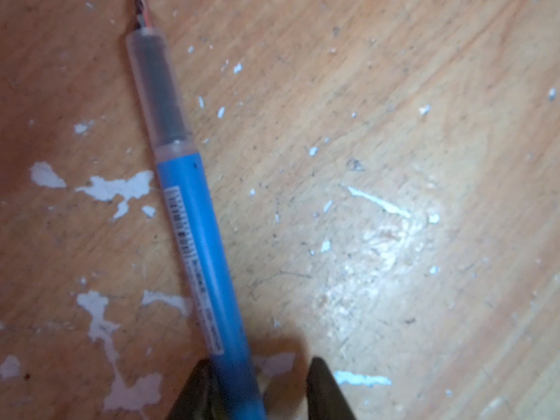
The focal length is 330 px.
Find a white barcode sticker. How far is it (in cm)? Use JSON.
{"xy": [171, 193], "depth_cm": 8.7}
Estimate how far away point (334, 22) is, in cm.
9.7
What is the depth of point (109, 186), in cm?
9.3
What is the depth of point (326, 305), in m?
0.100
